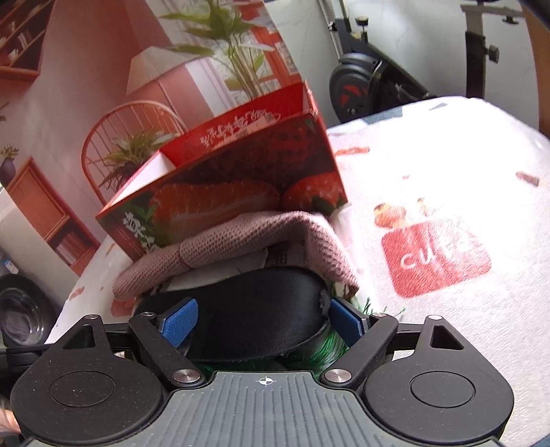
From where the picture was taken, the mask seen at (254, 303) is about 6 inches away.
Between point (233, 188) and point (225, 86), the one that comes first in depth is point (233, 188).
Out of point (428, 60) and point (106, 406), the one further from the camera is point (428, 60).
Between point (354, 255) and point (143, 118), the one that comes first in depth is point (354, 255).
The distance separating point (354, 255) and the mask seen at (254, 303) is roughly 4 inches.
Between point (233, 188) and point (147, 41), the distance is 33 inches.
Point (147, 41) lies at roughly 25 inches from the camera.
